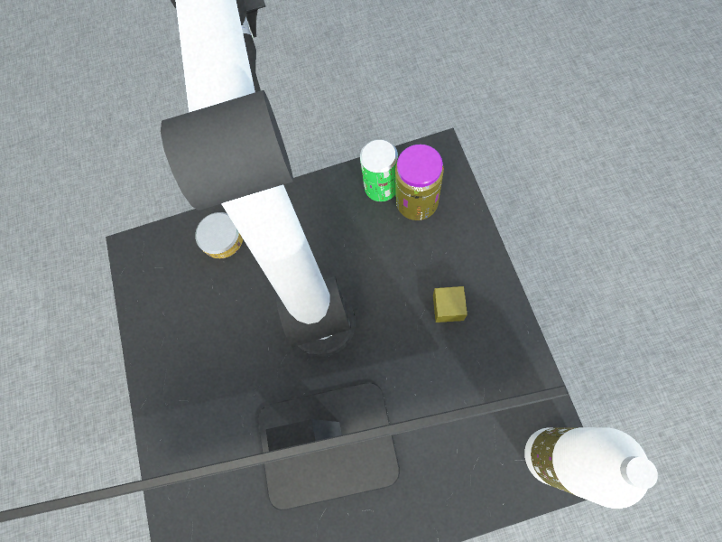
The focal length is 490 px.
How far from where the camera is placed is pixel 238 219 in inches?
20.68

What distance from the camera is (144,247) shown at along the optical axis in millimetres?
966

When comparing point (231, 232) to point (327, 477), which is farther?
point (231, 232)

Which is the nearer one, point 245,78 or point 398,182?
point 245,78

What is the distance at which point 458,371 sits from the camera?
0.85 meters

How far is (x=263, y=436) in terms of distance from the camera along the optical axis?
2.721 ft

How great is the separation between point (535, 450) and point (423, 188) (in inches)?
17.45

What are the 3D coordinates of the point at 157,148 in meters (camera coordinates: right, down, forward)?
(-0.780, -0.469, 1.880)

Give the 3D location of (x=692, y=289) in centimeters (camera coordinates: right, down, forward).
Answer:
(105.6, 5.9, 156.2)

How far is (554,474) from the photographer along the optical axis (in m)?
0.65

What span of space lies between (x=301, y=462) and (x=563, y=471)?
409 millimetres

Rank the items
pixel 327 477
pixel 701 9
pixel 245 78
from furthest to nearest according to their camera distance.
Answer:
pixel 701 9
pixel 327 477
pixel 245 78

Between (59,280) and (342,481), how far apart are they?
144.0 cm

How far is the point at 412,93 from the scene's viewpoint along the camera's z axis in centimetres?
186.7

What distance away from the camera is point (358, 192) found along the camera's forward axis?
966 mm

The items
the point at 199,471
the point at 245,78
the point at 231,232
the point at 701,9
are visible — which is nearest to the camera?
the point at 199,471

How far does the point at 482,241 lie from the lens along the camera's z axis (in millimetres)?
915

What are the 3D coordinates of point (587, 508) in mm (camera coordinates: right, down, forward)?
(647, 675, 1398)

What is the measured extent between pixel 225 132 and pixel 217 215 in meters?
0.52

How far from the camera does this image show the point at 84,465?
1.54 meters

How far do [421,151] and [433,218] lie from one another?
0.524 ft

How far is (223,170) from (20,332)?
5.453 feet

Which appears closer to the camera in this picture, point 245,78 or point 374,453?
point 245,78
